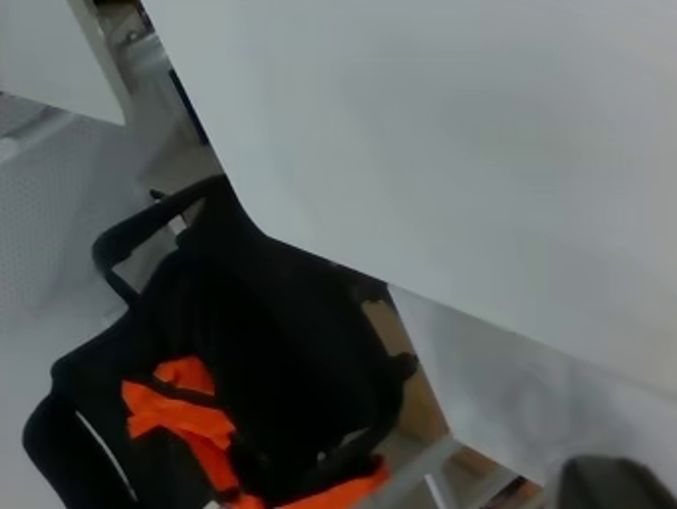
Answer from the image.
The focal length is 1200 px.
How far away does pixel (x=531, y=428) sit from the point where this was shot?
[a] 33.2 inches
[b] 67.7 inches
a

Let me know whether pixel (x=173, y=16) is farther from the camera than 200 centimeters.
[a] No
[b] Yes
a

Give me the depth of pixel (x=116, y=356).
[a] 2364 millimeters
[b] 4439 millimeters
a

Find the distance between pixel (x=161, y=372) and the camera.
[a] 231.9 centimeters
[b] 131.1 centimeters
a

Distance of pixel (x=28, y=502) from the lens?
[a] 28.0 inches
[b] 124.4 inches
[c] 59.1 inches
b

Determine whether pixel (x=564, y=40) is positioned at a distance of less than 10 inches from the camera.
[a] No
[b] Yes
a

